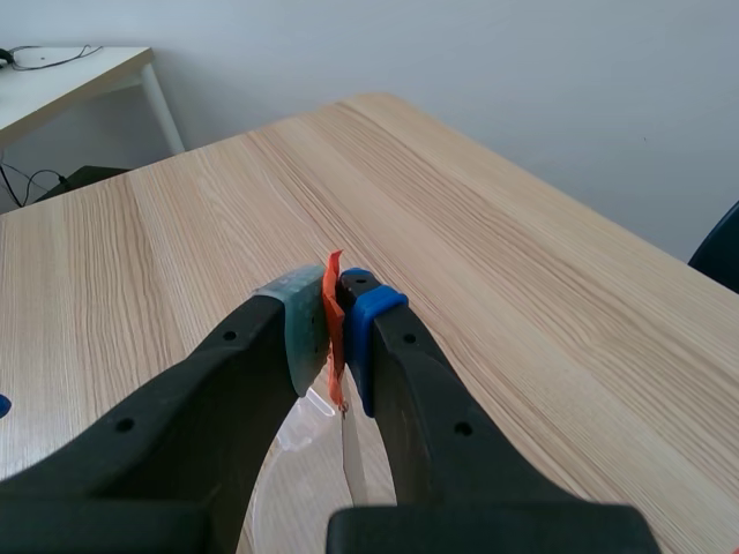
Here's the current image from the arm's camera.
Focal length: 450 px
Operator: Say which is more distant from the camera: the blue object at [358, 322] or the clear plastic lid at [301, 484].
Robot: the clear plastic lid
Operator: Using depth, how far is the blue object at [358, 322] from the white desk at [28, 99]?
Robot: 40.1 inches
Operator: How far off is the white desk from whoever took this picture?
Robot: 32.4 inches
